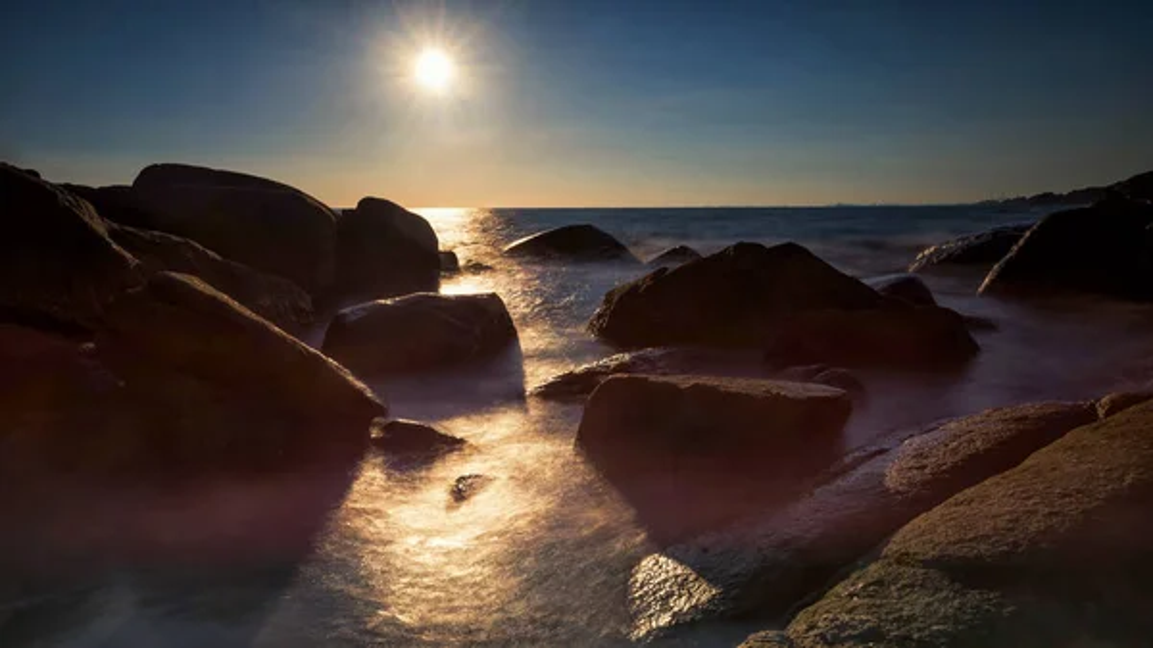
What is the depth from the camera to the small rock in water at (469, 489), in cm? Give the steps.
Opposite edges: (452, 500), (485, 475)
True size across the line of sight ≈ 21.8 cm
Apparent size = √((485 - 452)² + (500 - 475)²) = 41 px
Focal length ≈ 750 px
Depth = focal length · true size / apparent size = 750 · 21.8 / 41 = 398.8 cm
